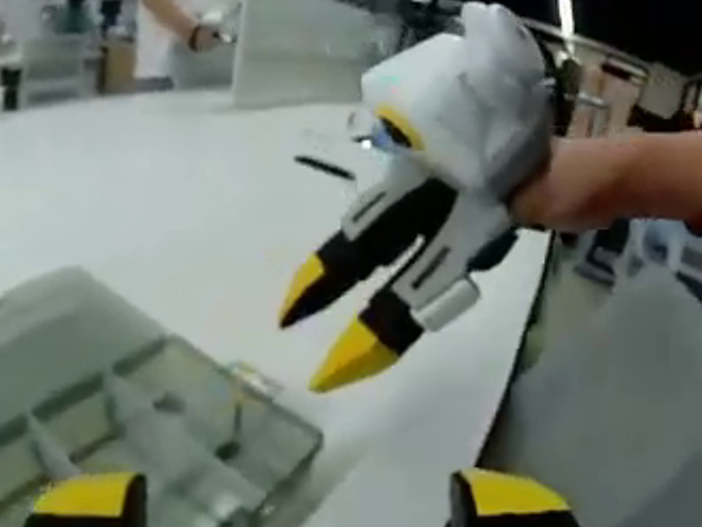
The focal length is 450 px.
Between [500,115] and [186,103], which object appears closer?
[500,115]

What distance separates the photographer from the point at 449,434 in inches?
11.70

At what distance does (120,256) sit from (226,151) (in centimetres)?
41.4

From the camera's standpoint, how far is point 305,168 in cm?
75.7

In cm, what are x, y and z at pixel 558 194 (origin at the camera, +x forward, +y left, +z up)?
(21.2, -10.7, 3.5)

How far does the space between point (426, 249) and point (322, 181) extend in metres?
0.51

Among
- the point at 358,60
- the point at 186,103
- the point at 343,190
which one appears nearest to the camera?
the point at 343,190

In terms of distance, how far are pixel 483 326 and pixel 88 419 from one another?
1.178 ft

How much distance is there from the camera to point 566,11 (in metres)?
4.20

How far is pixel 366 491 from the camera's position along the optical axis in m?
0.24

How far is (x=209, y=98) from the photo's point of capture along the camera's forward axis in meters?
1.24

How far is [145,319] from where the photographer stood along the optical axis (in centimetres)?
27.0

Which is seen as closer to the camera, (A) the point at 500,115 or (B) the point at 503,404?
(A) the point at 500,115

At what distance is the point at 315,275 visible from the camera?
0.840 feet

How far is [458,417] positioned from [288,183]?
463 millimetres

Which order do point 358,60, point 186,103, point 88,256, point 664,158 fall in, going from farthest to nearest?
point 358,60 > point 186,103 > point 88,256 > point 664,158

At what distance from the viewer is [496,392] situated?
348 millimetres

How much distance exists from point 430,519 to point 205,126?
88.6cm

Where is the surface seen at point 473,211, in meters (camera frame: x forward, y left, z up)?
(0.212, -0.059, 0.025)

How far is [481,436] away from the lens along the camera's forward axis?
30.2cm

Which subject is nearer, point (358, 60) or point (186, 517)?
point (186, 517)

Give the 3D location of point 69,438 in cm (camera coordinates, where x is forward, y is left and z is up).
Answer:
(19.8, 15.2, -9.7)

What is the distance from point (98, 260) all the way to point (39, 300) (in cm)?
11.7
